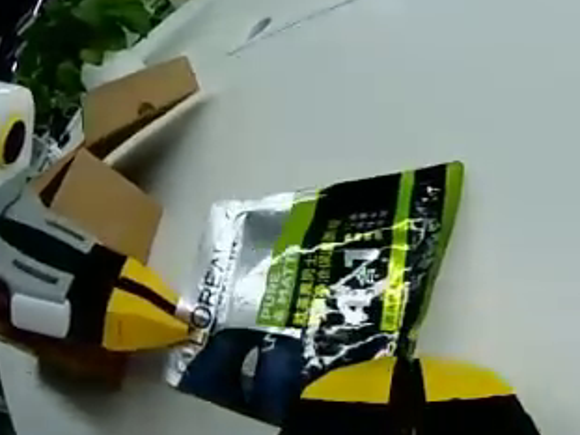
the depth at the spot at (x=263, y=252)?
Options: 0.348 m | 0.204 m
0.204 m

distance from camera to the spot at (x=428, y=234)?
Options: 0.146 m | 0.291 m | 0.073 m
0.146 m

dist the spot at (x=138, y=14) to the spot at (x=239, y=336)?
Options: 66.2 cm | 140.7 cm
66.2 cm

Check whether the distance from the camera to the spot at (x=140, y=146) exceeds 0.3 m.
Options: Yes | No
Yes

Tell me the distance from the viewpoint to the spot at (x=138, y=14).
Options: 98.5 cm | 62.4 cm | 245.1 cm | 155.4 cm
62.4 cm

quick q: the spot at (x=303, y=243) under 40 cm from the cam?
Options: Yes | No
Yes

